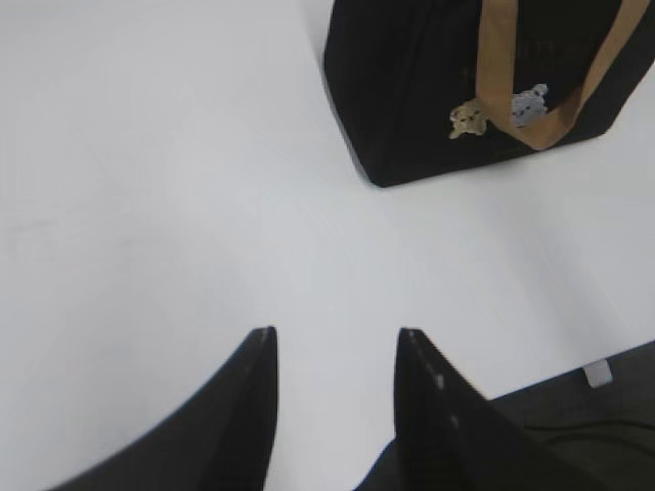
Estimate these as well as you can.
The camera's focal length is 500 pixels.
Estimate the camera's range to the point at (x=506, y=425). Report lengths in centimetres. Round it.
8 centimetres
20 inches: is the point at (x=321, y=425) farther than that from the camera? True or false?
false
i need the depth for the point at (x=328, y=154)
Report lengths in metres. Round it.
0.44 metres
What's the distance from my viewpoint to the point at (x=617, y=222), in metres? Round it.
0.44 metres
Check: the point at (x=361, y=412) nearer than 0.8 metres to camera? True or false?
true
